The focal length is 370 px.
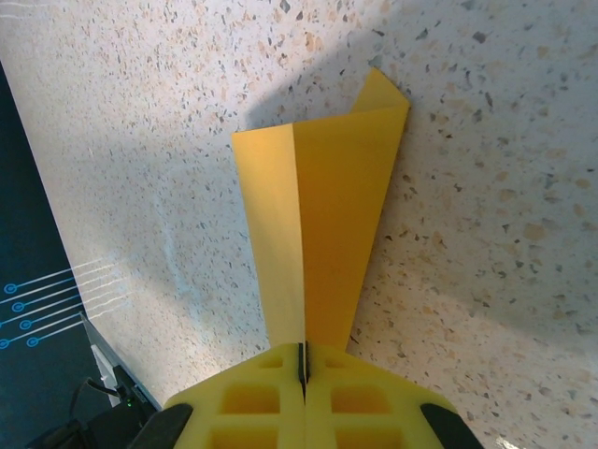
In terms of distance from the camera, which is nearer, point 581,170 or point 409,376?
point 581,170

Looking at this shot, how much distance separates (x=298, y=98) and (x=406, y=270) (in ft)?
0.221

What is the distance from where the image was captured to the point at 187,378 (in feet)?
1.040

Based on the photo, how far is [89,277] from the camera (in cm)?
52.4

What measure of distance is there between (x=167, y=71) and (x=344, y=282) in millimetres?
143

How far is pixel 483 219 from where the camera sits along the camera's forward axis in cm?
9.1

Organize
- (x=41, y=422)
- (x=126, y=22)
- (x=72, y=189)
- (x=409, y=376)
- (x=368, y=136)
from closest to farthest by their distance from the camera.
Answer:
(x=368, y=136) < (x=409, y=376) < (x=126, y=22) < (x=72, y=189) < (x=41, y=422)

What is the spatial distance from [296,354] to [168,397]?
371 mm

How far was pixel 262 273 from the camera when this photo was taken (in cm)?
15.5

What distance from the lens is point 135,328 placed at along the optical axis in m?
0.409

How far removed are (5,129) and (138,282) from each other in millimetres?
475

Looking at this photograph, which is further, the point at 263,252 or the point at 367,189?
the point at 263,252

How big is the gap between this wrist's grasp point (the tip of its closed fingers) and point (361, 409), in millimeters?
24

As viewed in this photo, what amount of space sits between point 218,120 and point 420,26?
10.1 centimetres

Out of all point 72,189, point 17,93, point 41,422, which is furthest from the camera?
point 41,422

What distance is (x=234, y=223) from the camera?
181 millimetres

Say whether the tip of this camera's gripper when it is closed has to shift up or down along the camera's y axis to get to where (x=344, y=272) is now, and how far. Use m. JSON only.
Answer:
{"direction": "up", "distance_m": 0.021}

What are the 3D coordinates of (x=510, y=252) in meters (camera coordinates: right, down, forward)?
(0.051, 0.006, 0.089)

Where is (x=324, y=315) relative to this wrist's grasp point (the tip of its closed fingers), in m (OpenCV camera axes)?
(0.007, -0.005, 0.029)

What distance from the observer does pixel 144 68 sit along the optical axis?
7.96 inches

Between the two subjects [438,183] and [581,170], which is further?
[438,183]

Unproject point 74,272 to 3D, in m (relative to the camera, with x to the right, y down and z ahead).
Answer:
(-0.384, 0.075, 0.616)

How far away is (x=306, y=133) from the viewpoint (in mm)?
93

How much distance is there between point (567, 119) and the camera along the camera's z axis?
73mm

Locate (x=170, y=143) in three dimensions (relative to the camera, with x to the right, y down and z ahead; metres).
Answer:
(-0.073, -0.048, 0.206)

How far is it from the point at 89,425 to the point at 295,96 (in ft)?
1.636

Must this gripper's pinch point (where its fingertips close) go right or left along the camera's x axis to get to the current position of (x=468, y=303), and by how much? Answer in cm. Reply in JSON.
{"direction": "right", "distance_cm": 4.5}
